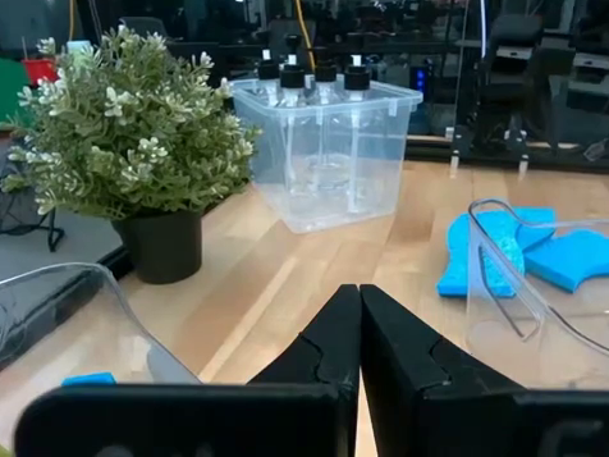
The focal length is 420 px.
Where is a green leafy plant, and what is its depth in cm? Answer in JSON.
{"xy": [133, 150], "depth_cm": 30.0}
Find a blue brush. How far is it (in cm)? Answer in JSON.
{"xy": [580, 256], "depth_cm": 39.5}
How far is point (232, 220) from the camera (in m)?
0.530
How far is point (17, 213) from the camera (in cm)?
254.8
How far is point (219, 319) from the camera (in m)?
0.355
